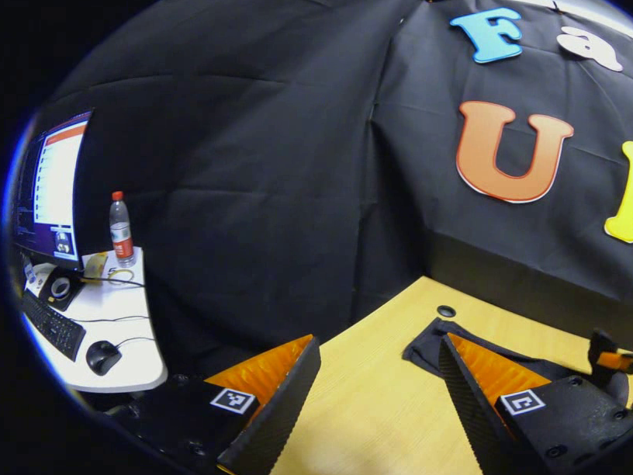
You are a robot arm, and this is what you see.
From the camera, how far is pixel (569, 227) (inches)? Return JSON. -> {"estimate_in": 14.1}
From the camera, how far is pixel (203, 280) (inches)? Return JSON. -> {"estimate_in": 26.7}
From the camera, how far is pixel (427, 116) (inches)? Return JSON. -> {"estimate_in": 23.2}
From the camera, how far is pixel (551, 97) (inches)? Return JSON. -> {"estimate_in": 12.5}
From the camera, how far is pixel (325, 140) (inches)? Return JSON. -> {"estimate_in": 26.1}
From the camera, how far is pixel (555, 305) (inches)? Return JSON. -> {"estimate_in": 16.1}
